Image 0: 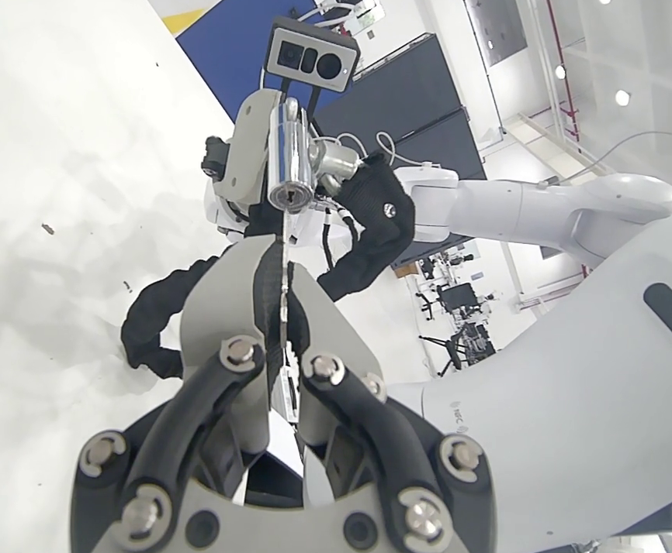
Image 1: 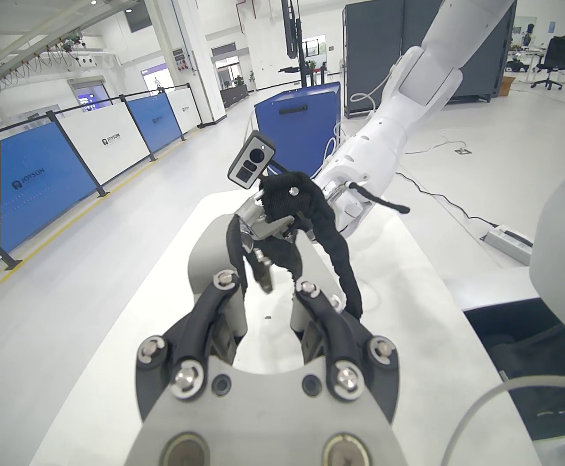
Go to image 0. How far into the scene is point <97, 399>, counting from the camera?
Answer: about 0.250 m
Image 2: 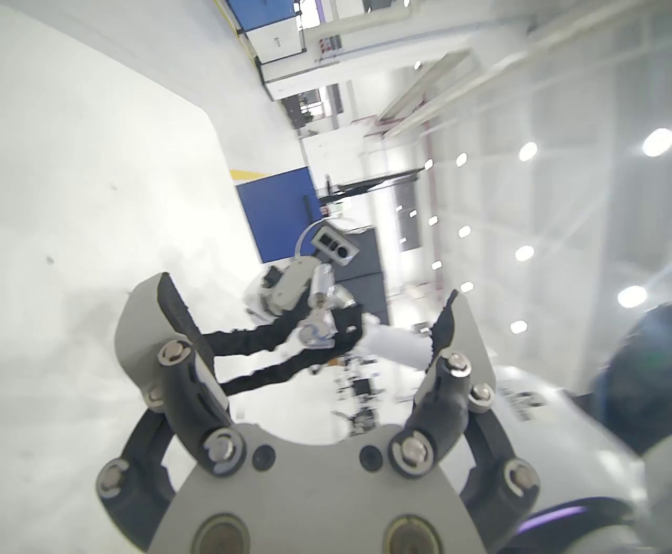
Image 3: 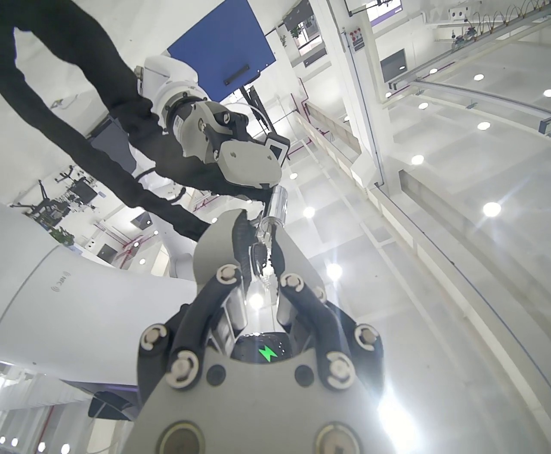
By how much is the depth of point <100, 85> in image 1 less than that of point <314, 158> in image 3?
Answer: 1.924 m
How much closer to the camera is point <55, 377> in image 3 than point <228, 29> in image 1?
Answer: 5.032 m
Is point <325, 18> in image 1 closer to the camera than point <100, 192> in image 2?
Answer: no
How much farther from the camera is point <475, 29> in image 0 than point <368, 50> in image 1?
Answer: 2.917 m
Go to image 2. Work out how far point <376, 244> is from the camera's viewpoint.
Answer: about 4.007 m
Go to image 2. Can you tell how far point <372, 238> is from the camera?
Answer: about 3.984 m
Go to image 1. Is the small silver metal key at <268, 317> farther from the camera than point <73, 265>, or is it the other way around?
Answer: point <73, 265>
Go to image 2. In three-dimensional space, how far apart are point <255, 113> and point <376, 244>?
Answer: about 2.973 m
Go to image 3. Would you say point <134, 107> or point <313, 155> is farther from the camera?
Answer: point <313, 155>
